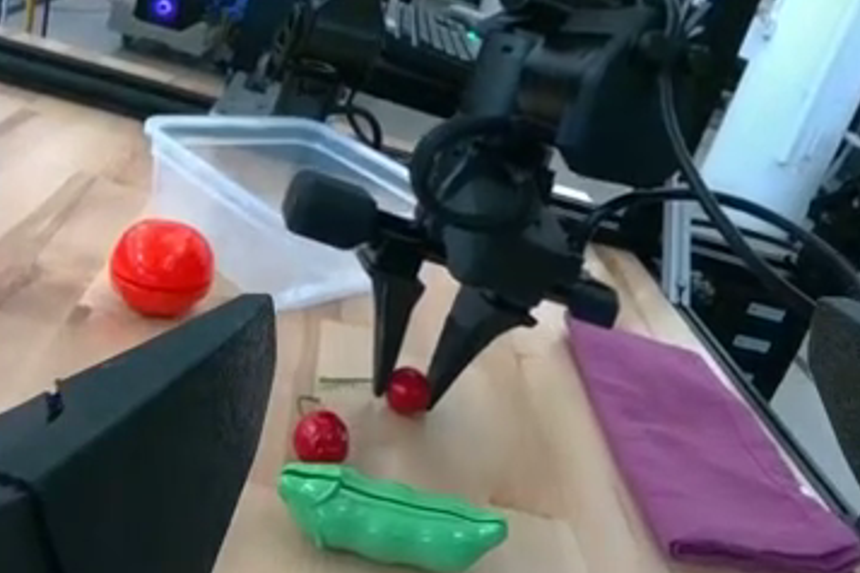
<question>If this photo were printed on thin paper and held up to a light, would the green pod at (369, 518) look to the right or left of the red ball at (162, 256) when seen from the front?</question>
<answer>Right.</answer>
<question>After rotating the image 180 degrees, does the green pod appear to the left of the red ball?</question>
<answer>Yes.</answer>
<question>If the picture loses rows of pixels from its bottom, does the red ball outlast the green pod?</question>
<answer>Yes.</answer>
